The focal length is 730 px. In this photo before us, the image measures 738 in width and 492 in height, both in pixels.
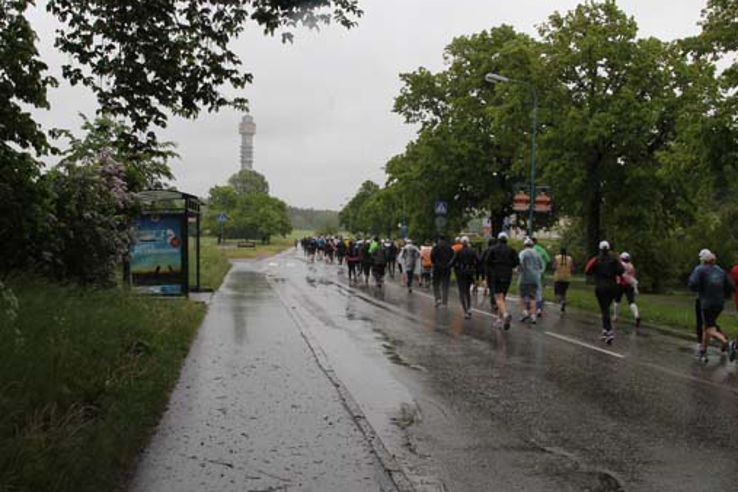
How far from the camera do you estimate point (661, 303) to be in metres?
22.4

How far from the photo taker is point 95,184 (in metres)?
11.4

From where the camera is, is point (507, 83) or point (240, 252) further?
point (240, 252)

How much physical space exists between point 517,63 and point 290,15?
98.3 ft

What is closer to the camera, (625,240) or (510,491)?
(510,491)

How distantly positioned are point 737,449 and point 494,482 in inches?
92.0

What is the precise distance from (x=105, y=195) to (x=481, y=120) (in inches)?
1107

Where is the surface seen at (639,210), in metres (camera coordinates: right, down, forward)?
(10.21, -1.34, 27.89)

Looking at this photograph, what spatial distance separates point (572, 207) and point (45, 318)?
25.2m

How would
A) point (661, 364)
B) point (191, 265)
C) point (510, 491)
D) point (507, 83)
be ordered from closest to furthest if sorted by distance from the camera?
point (510, 491)
point (661, 364)
point (191, 265)
point (507, 83)

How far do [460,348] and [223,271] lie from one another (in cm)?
2353

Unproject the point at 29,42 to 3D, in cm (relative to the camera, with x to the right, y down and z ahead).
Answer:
(-275, -165, 585)

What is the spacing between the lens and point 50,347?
623 cm

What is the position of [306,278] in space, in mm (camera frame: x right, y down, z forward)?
(-2733, 1429, 31637)

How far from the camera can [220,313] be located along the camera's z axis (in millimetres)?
15761

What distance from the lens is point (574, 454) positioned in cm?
563

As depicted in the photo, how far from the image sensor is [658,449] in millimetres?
5865

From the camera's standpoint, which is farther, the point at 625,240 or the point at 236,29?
the point at 625,240

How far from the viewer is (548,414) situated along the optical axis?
7.02m

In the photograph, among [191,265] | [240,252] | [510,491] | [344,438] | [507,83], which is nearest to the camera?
[510,491]

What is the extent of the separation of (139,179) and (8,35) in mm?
9162

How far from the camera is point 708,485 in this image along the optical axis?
4.95 meters

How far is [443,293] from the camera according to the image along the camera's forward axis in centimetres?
1945
